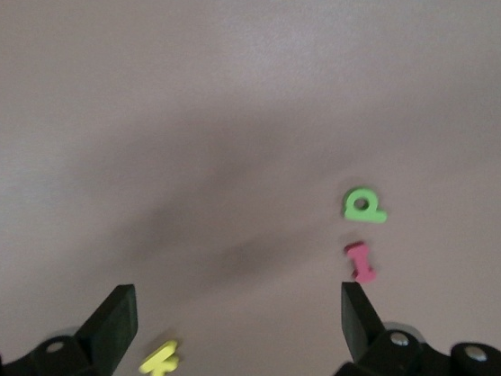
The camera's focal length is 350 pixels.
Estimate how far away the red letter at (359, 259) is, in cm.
28.3
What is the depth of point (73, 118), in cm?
25.0
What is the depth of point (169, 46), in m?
0.24
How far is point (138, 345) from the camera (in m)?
0.29
